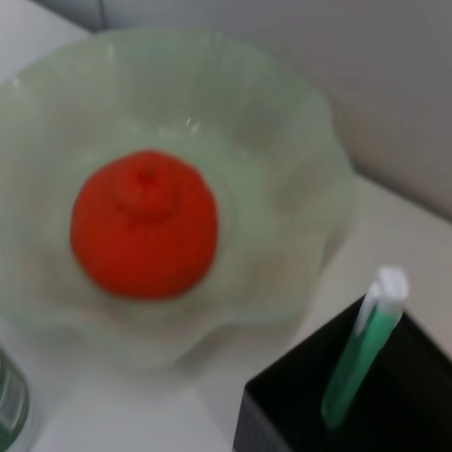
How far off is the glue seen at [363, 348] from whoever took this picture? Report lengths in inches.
Maybe 10.5in.
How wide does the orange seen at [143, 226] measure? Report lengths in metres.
I'd say 0.079m.
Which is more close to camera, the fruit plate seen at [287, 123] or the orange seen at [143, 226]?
Closer: the orange
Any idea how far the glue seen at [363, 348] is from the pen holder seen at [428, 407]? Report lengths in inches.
Somewhere around 1.6in.
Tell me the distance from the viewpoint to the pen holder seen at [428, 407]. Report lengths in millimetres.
Somewhere near 278mm.
